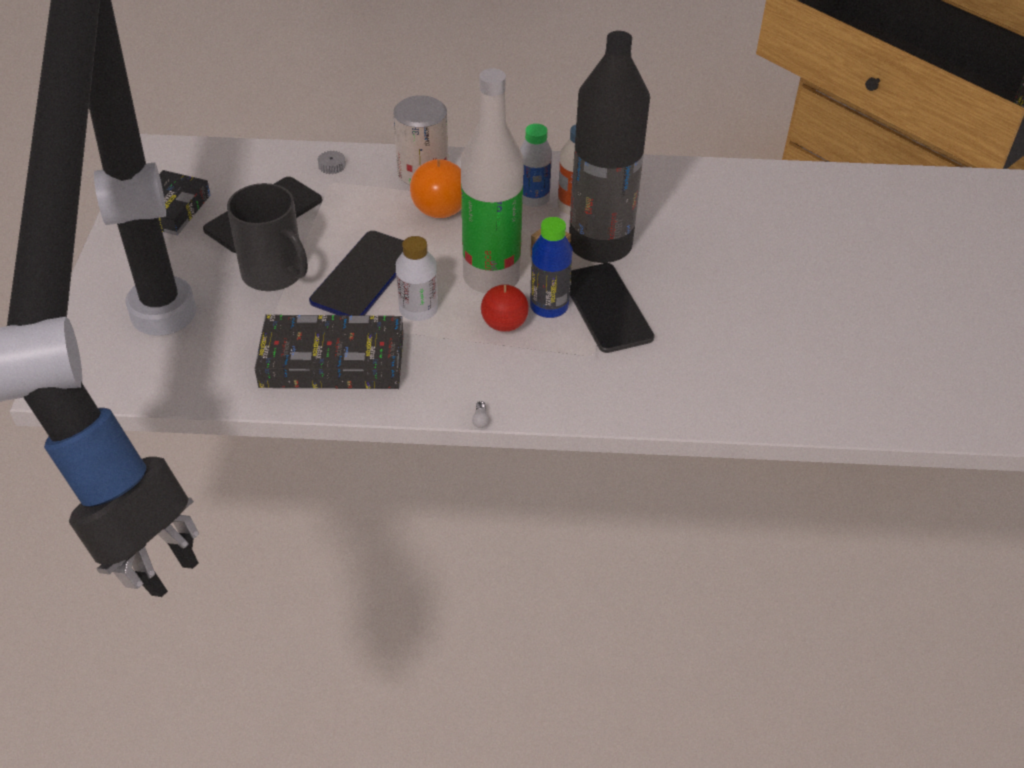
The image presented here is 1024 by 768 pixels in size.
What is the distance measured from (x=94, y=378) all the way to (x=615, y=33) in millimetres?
745

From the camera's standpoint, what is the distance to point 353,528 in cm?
233.2

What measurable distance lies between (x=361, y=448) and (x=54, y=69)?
4.585 ft

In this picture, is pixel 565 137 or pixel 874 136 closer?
pixel 874 136

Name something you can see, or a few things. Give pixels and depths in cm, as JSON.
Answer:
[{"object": "bulb", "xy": [480, 415], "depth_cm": 136.2}, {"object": "box", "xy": [330, 352], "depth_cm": 140.5}]

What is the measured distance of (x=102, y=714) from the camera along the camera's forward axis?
2.053 m

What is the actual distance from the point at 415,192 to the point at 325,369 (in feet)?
1.086

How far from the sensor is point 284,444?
8.122 feet

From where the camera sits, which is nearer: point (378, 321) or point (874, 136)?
point (378, 321)

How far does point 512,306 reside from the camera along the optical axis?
56.88 inches

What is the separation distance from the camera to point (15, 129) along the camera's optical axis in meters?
3.221

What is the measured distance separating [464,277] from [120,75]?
0.487 metres

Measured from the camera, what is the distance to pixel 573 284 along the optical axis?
1.534 meters

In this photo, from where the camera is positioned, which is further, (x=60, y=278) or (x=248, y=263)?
(x=248, y=263)

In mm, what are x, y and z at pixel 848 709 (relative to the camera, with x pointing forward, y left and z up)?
(2083, -595, -576)

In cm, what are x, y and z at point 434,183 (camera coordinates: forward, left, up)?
(157.9, 10.4, 26.9)

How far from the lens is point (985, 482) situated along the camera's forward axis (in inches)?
95.96

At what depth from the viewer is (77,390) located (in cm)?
101.8
